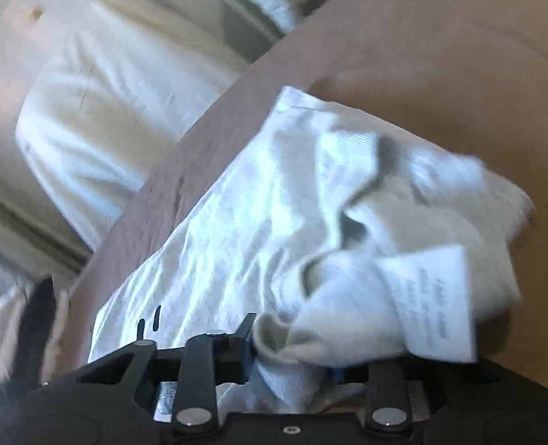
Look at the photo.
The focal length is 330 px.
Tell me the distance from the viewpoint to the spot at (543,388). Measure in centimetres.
4.8
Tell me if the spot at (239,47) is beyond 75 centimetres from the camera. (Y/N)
Y
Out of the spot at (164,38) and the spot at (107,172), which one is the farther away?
spot at (107,172)
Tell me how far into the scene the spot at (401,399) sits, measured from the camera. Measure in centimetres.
5.8
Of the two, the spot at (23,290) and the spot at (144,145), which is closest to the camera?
spot at (23,290)
